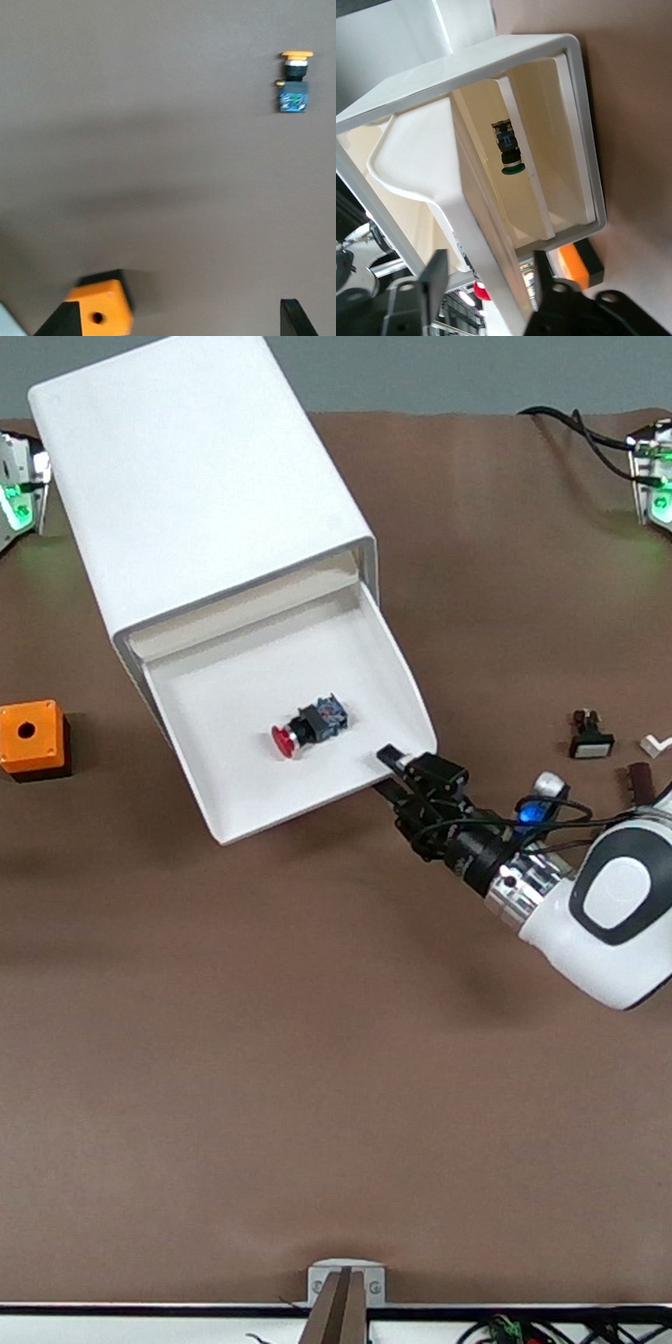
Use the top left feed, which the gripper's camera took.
jaw alignment to the orange-capped button at pixel (294, 81) ... Right 0.133 m; up 0.157 m
the orange-capped button at pixel (294, 81) depth along approach from the fingertips ... 0.293 m
